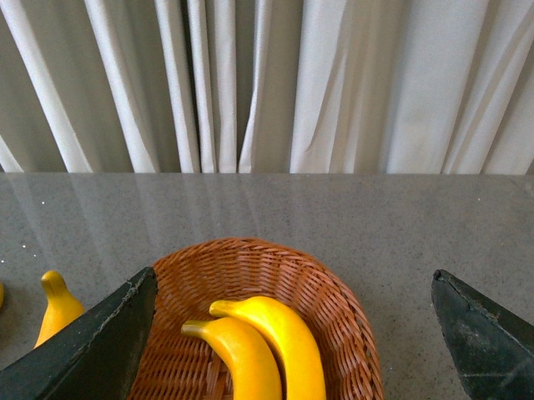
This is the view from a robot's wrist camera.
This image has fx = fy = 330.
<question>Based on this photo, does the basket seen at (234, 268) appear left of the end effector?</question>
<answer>yes</answer>
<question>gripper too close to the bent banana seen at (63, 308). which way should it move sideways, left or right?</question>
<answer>right</answer>
